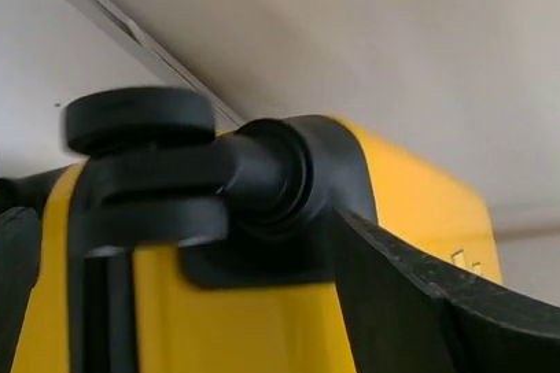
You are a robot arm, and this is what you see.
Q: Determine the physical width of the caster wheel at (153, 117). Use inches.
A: 0.7in
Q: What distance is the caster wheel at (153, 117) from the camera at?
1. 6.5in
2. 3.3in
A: 1
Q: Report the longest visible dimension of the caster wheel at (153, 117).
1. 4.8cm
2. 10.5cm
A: 1
